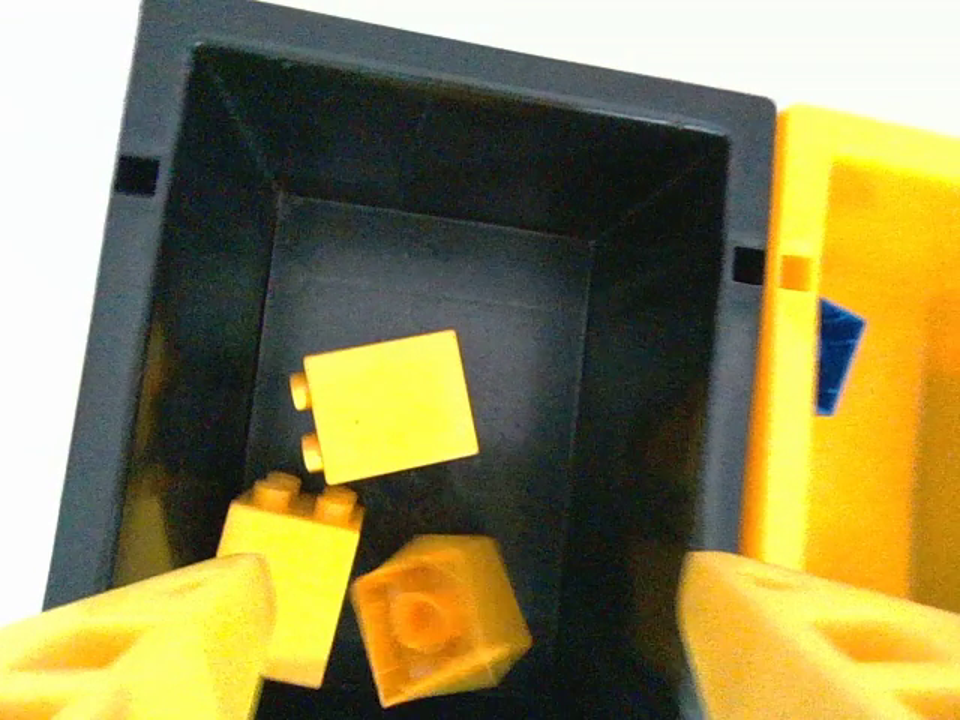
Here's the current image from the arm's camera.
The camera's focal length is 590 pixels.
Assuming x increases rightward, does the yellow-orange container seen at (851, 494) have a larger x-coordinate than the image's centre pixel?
Yes
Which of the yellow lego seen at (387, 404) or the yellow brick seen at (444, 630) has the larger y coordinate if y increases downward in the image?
The yellow brick
